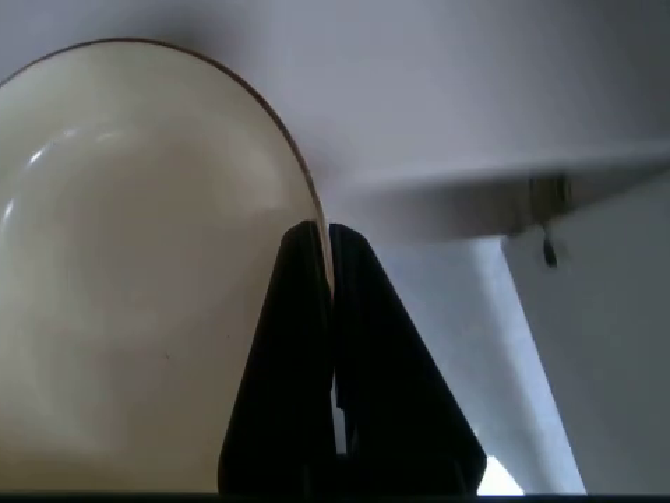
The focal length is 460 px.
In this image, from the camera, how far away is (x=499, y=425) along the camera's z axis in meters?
0.600

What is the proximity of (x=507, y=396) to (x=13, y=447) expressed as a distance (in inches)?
22.89

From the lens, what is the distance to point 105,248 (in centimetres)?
14.6

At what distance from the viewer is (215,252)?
14.2 centimetres

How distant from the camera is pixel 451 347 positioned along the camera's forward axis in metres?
0.614

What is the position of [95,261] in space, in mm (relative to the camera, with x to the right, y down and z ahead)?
(-81, 4, 146)

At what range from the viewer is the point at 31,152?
0.470 feet

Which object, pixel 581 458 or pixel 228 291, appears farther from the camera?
pixel 581 458

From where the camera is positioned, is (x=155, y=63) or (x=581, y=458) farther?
(x=581, y=458)

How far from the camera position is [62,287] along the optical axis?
0.146 m

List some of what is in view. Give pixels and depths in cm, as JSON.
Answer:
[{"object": "smaller cream bowl", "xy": [97, 280], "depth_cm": 14.6}]

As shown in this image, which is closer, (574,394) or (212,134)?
(212,134)

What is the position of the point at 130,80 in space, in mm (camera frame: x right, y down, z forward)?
(-62, -52, 133)

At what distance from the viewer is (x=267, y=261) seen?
0.456 ft

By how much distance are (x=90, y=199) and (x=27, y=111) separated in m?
0.033

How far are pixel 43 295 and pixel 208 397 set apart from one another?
6.8 cm

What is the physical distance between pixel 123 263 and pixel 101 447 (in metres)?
0.059

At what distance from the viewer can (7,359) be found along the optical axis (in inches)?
5.57
